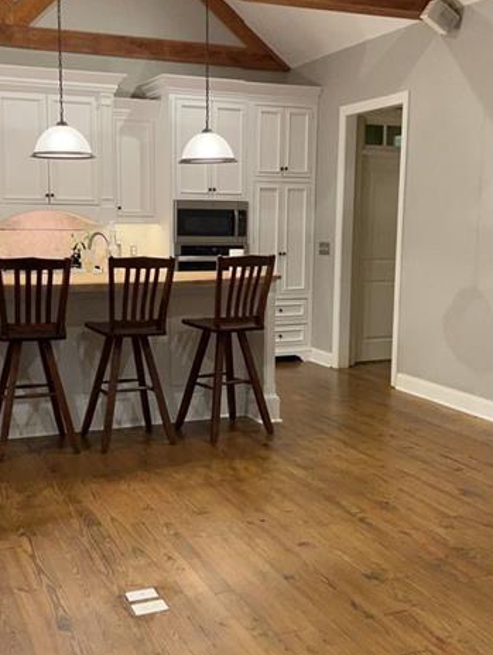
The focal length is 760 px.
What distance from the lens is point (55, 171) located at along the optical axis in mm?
6417

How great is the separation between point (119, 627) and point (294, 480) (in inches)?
61.7

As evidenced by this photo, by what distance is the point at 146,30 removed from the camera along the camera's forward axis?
23.3 feet

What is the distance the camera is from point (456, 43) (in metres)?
5.35

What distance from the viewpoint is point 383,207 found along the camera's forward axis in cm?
706

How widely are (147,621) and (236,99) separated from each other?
5274mm

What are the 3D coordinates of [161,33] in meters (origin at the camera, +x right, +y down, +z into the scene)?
(-0.80, -2.76, 7.13)

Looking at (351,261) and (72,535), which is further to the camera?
(351,261)

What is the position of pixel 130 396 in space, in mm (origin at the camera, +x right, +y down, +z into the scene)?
(-734, 438, 4832)

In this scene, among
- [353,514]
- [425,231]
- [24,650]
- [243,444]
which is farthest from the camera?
[425,231]

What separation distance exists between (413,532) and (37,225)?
460 cm

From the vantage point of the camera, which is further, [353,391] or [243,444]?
[353,391]

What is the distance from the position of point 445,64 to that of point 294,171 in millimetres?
1991

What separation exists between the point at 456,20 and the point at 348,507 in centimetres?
357

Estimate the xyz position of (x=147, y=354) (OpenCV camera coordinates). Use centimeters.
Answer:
(-58, 16, 444)

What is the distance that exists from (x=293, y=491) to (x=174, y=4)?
5191 millimetres

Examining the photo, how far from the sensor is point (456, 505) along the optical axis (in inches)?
141

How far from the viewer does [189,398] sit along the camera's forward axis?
4.75 m

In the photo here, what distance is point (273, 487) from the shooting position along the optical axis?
3.81m

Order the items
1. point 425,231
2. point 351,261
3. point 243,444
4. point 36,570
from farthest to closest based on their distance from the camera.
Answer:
point 351,261, point 425,231, point 243,444, point 36,570

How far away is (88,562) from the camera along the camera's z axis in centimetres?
296

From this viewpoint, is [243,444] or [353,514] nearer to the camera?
[353,514]

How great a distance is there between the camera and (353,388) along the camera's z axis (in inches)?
241
